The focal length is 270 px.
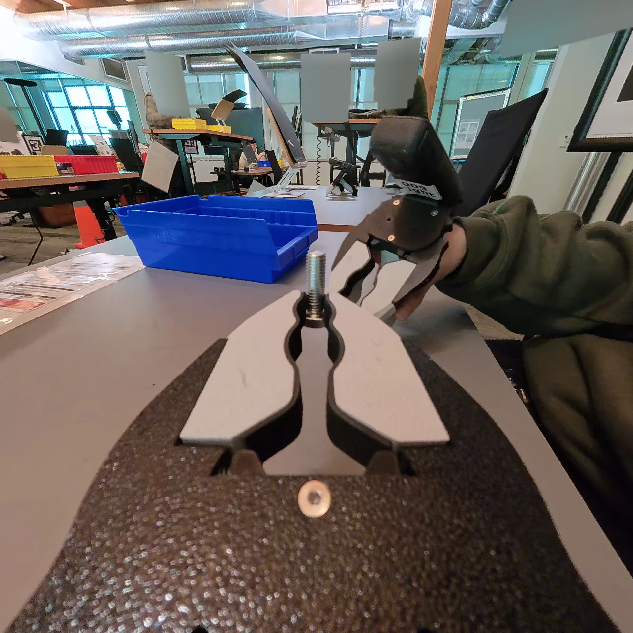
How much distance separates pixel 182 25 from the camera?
4.620m

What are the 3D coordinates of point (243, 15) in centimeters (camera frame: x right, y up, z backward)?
(-119.5, 495.0, -436.5)

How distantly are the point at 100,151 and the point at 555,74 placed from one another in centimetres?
636.9

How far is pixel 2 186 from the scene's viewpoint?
1225 mm

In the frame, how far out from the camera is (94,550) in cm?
4.6

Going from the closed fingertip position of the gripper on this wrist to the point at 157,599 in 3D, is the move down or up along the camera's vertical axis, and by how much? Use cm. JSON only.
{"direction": "down", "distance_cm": 5.1}

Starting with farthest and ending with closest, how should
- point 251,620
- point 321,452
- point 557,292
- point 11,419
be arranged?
point 557,292 → point 11,419 → point 321,452 → point 251,620

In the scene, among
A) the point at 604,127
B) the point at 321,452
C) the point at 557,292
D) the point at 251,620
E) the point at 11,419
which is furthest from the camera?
the point at 604,127

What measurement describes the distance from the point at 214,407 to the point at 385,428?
4.4 centimetres

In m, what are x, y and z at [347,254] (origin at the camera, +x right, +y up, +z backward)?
(0.031, 0.062, -0.268)

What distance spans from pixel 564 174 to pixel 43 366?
4506 millimetres

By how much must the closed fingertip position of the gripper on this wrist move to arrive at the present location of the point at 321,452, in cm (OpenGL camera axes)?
(0.4, -10.6, -4.2)

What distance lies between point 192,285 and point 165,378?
21.9 cm

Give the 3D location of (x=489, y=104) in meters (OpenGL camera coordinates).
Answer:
(0.979, 1.200, -1.500)

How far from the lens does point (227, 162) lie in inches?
148.24

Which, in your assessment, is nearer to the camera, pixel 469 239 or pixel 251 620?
pixel 251 620

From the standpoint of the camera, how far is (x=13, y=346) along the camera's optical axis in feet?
0.943

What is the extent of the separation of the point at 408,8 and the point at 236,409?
578.7 cm

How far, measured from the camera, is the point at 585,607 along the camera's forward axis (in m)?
0.040

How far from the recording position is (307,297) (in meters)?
0.132

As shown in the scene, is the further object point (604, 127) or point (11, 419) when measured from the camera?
point (604, 127)

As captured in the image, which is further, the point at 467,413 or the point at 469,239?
the point at 469,239

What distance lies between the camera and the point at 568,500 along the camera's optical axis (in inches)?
6.28

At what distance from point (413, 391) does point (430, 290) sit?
1.235 ft

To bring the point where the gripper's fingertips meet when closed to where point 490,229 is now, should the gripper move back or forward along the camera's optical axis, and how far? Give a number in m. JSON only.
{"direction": "forward", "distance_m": 0.117}

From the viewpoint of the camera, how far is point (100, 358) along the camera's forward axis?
0.271 meters

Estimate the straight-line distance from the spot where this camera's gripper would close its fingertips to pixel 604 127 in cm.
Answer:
78.8
